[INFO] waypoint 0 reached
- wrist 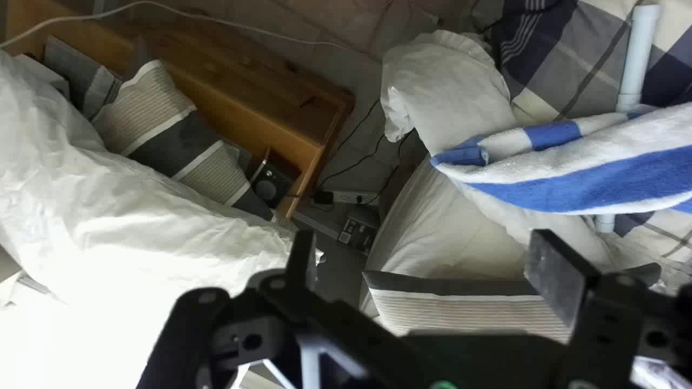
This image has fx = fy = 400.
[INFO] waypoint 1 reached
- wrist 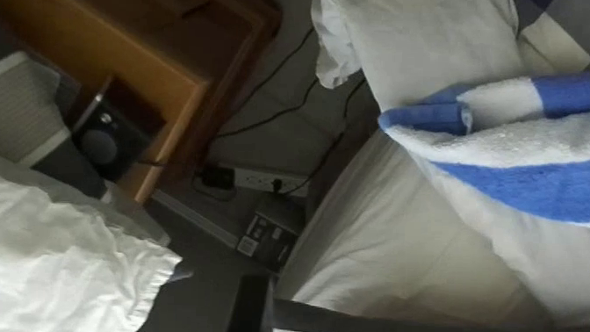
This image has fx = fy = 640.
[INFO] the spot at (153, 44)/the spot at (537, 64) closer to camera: spot at (537, 64)
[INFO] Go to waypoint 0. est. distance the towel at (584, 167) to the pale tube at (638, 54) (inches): 7.0
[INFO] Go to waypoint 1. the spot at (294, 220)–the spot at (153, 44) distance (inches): 30.7
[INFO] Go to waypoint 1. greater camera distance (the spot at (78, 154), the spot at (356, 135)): spot at (356, 135)
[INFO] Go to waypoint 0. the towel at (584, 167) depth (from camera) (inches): 23.2
